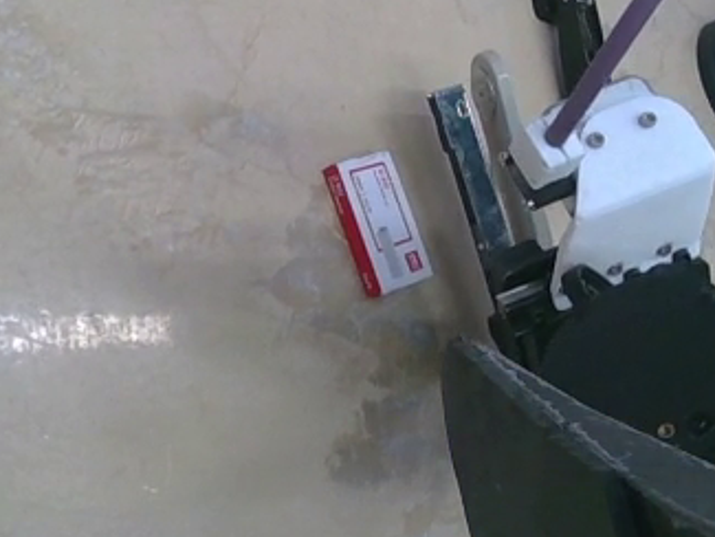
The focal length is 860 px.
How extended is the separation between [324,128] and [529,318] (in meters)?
0.153

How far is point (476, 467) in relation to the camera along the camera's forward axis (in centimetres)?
13.4

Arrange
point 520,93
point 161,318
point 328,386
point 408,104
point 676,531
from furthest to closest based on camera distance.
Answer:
point 520,93
point 408,104
point 328,386
point 161,318
point 676,531

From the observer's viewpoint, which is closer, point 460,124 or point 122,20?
point 122,20

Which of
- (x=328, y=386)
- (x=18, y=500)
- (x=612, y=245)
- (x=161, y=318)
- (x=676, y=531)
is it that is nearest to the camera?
(x=676, y=531)

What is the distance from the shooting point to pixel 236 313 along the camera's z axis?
1.237 ft

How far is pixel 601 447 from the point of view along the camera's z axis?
10.1 centimetres

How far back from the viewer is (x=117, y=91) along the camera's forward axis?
0.359m

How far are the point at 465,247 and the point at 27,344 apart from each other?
0.255 metres

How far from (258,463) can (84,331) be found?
0.314 feet

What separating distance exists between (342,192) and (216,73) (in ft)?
0.276

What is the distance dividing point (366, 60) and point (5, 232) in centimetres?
22.9

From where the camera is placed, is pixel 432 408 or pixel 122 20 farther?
pixel 432 408

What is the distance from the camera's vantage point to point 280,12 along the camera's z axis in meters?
0.433

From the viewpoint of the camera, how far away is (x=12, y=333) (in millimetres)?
308

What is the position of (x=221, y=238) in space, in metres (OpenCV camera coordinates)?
(-0.061, -0.013, 0.380)

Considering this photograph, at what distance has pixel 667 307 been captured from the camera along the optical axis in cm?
24.5

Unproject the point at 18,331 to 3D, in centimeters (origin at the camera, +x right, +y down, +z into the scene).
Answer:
(-12.7, 2.4, 31.0)

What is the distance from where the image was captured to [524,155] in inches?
12.47

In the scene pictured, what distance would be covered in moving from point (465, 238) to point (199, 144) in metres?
0.172

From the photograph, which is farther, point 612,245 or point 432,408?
point 432,408

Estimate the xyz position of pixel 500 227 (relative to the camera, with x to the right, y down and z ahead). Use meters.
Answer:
(0.071, -0.021, 0.449)

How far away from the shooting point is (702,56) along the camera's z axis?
71.8 centimetres
